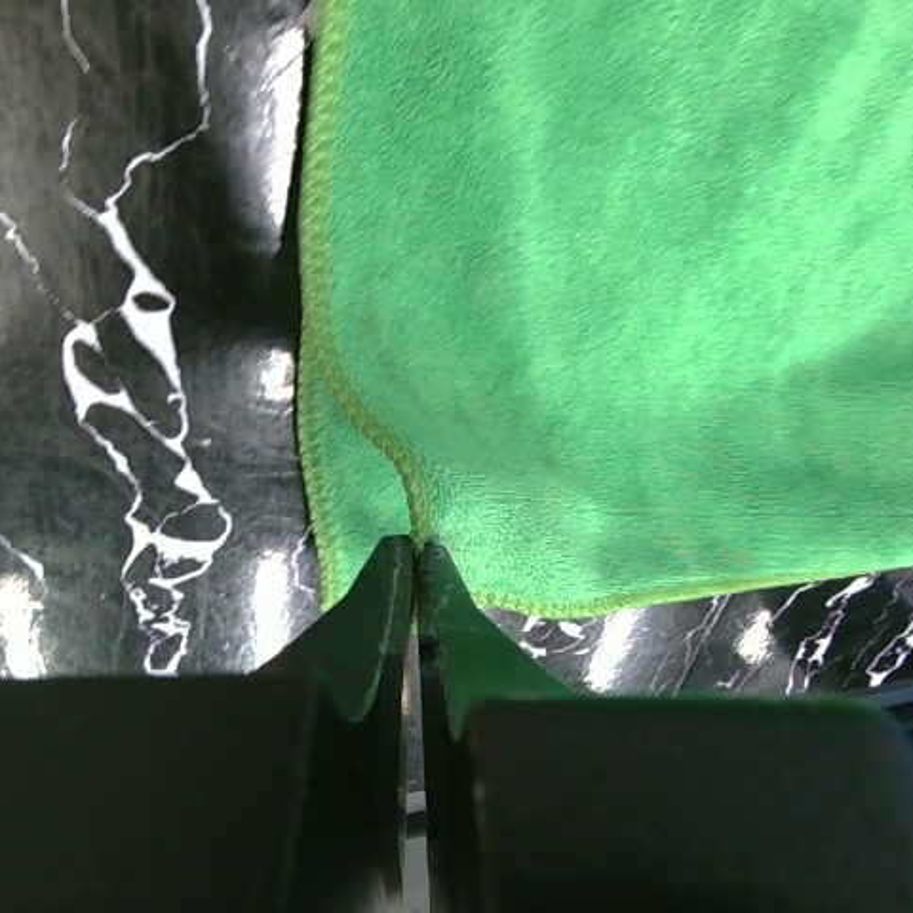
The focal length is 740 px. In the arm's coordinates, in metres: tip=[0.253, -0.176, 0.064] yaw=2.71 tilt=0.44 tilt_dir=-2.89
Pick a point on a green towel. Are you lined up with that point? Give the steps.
Green towel: at (672, 271)
Spot straight below the gripper: (353, 436)
Error right in the image ≈ 0.086 m
Error up in the image ≈ 0.034 m
Image right, in the arm's axes = (cos(yaw), sin(yaw)) = (cos(2.71), sin(2.71)) = (-0.908, 0.418)
Image up, in the arm's axes = (-sin(yaw), cos(yaw)) = (-0.418, -0.908)
Move = error right × image right + error up × image up = 0.086 × (-0.908, 0.418) + 0.034 × (-0.418, -0.908) = (-0.092, 0.005) m
Target = tip + move = (0.253, -0.176) + (-0.092, 0.005) = (0.161, -0.171) m
Distance to move = √((-0.092)² + 0.005²) = 0.092 m
Lined up (within 0.02 m)? 0.092 ≥ 0.02, so no
